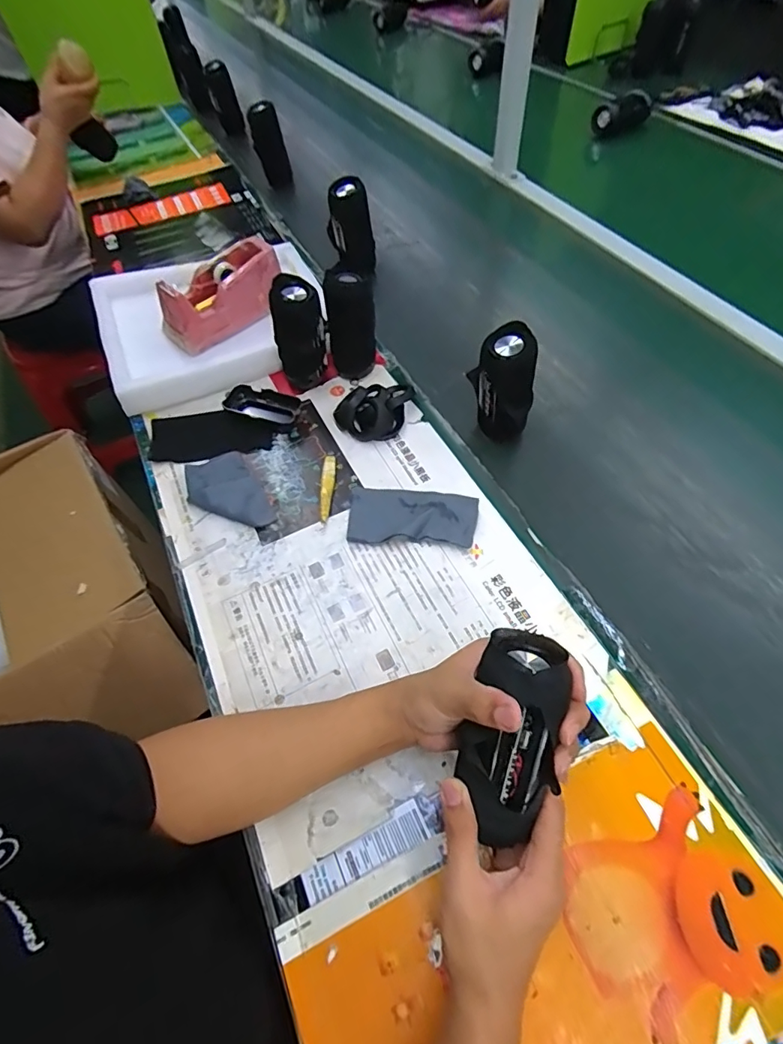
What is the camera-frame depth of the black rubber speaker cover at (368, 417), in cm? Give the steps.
Opposite edges: (333, 414), (404, 414)
Physical size across the line of sight: about 9.9 cm
Size in the image = 404 - 333 = 71 px
Focal length: about 480 px
Depth = focal length * physical size / size in the image = 480 * 9.9 / 71 = 66.9 cm
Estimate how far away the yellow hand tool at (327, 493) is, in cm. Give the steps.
Opposite edges: (330, 455), (324, 522)
Physical size across the line of sight: about 8.7 cm
Size in the image = sqrt((330 - 324)^2 + (522 - 455)^2) = 67 px
Depth = focal length * physical size / size in the image = 480 * 8.7 / 67 = 62.3 cm
